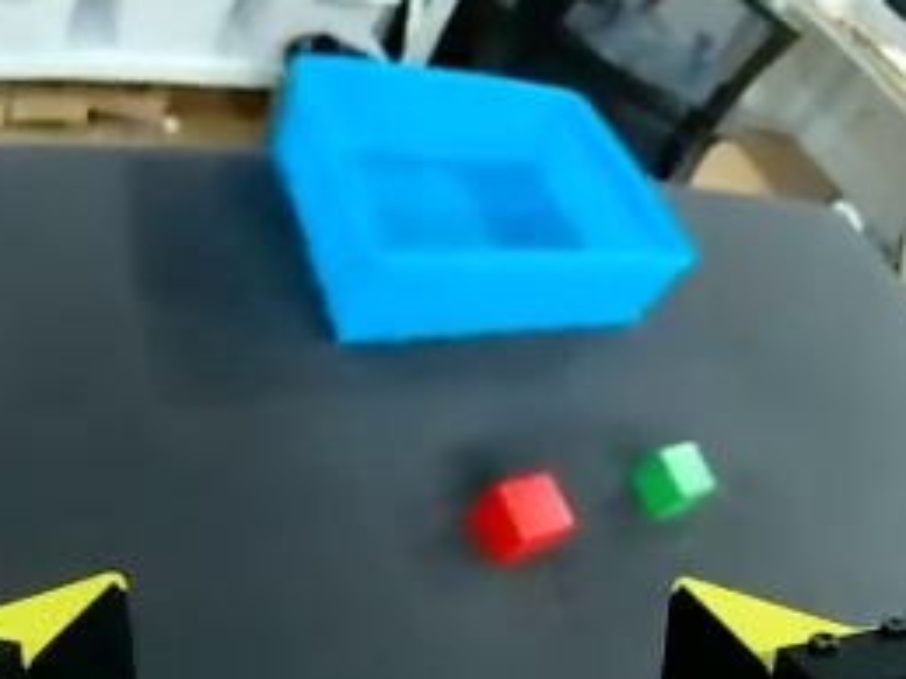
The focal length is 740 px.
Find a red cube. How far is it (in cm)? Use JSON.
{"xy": [519, 519], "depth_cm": 31.8}
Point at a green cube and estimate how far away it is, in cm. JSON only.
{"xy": [673, 477], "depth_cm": 37.1}
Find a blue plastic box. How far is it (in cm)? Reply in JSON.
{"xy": [473, 204], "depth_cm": 50.4}
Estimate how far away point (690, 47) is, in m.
1.14
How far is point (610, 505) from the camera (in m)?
0.38
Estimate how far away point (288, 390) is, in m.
0.35
